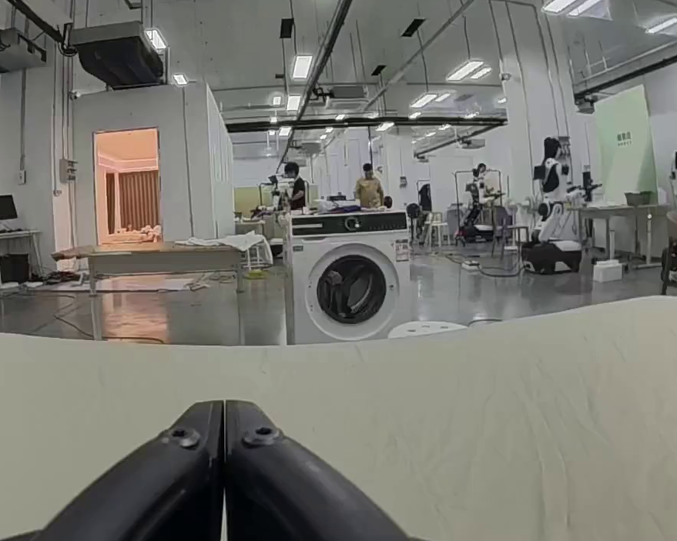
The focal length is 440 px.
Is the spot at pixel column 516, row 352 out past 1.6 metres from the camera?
no
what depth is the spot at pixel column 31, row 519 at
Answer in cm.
It's about 31.0 centimetres away.
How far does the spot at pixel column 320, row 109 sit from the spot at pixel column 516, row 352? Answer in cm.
Approximately 811.8 centimetres.
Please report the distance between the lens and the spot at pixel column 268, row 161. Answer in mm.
8010 millimetres.
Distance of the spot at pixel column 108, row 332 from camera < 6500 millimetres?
yes
